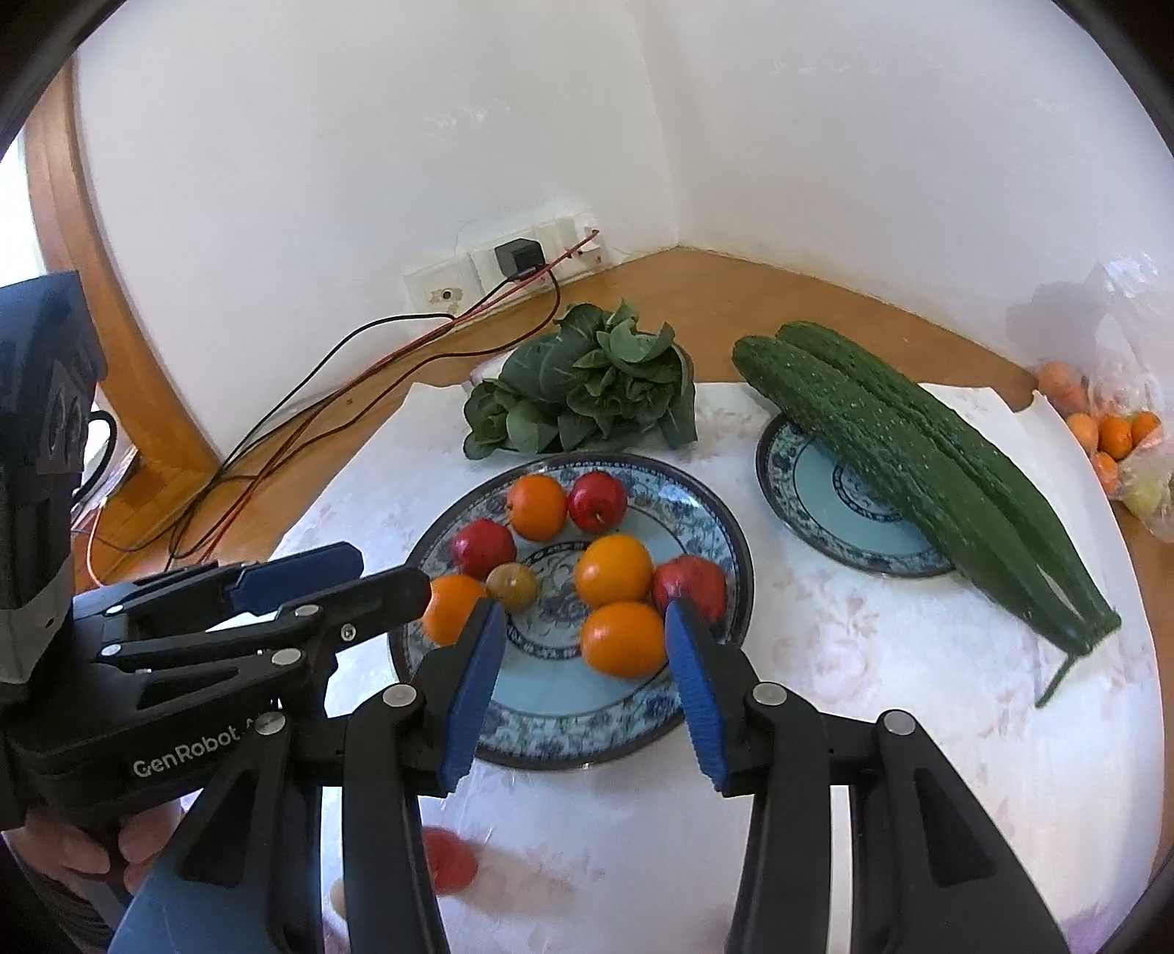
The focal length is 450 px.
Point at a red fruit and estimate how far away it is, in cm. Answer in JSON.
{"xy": [596, 501], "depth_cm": 22.1}
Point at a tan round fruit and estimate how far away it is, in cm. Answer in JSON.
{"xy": [511, 584], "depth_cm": 20.2}
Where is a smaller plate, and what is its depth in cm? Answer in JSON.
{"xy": [817, 494], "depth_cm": 22.4}
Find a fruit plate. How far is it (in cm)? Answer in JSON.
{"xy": [556, 713], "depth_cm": 17.1}
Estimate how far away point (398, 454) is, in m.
0.353
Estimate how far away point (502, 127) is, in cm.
43.0
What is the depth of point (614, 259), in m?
0.616
